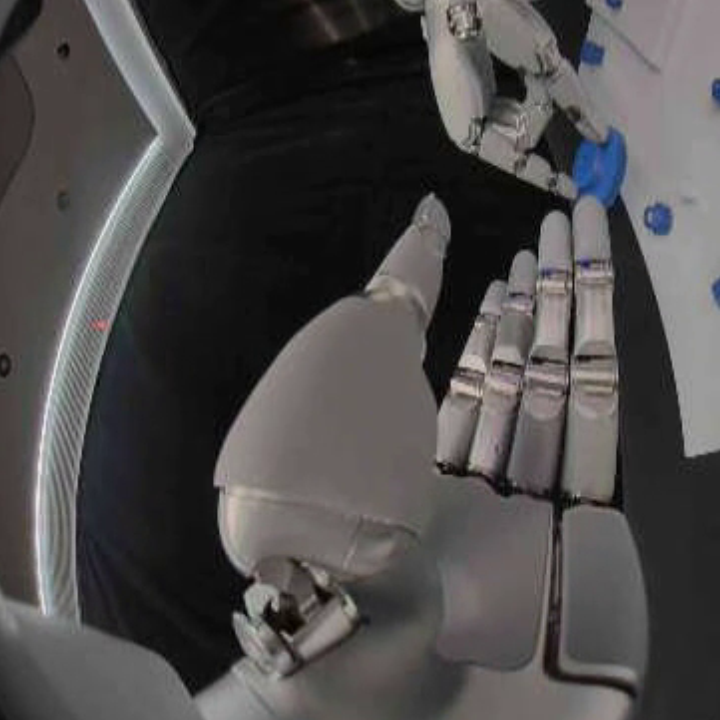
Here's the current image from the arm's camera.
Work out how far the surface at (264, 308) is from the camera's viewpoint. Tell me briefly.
The surface at (264, 308) is at a depth of 774 millimetres.
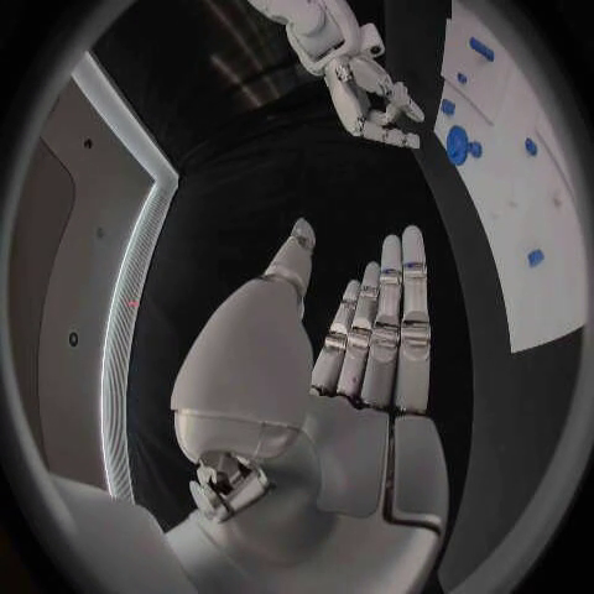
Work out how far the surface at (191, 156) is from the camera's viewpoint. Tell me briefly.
The surface at (191, 156) is at a depth of 1027 millimetres.
